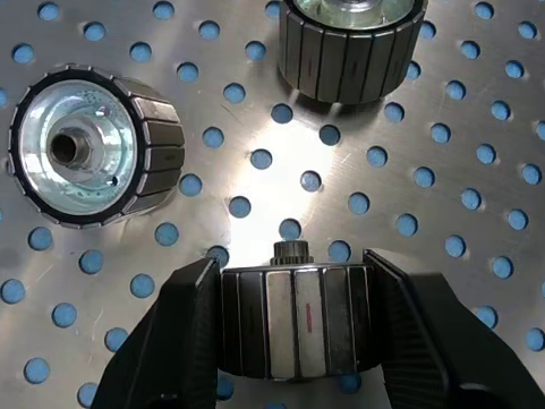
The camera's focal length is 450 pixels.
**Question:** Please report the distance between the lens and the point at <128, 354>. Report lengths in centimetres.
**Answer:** 8 centimetres

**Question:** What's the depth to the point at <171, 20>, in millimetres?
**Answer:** 144 millimetres

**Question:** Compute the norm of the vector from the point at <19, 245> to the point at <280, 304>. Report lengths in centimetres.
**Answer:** 8 centimetres

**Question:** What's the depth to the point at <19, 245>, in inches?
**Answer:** 5 inches

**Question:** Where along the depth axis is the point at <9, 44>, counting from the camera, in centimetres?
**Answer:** 14 centimetres

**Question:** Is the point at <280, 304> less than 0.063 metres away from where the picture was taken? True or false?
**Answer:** false

